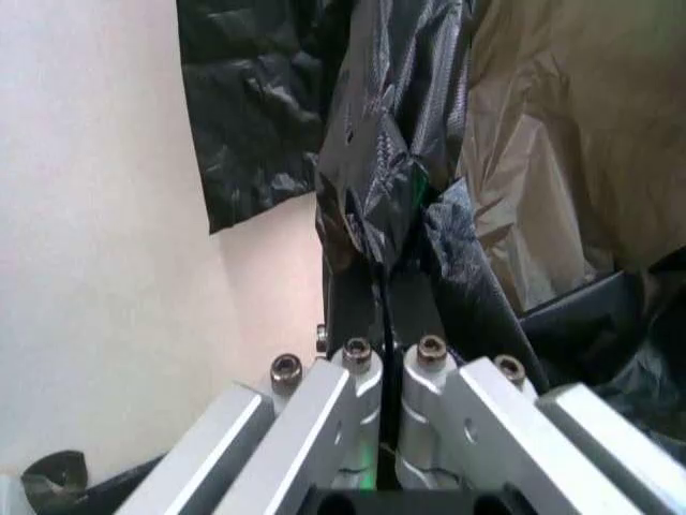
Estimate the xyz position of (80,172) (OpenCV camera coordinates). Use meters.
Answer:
(-0.271, -0.069, 0.356)

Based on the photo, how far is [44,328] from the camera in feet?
1.270

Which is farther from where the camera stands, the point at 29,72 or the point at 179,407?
the point at 179,407

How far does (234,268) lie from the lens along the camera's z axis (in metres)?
0.452

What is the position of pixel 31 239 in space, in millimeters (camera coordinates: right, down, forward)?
(-323, -17, 357)

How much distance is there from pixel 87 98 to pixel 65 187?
0.074m

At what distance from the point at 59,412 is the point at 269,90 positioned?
390 millimetres

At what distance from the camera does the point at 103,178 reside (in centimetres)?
36.5

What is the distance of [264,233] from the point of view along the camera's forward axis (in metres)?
0.453

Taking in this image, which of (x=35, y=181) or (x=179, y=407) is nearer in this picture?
(x=35, y=181)

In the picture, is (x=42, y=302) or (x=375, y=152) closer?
(x=375, y=152)

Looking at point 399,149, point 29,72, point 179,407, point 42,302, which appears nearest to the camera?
point 399,149

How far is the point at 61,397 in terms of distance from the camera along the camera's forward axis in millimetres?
417

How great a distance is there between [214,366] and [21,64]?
12.63 inches

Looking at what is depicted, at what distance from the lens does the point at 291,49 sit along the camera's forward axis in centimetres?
37.5

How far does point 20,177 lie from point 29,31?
10.4 centimetres

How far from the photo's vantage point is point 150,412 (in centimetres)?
46.9

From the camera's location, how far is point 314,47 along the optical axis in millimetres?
386

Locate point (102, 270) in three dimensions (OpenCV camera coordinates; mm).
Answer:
(-273, 8, 392)

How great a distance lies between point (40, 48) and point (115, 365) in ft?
0.887

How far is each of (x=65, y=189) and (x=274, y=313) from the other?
0.263m

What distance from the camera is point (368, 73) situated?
4.39 inches

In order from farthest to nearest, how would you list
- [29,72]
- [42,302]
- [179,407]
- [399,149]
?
[179,407]
[42,302]
[29,72]
[399,149]
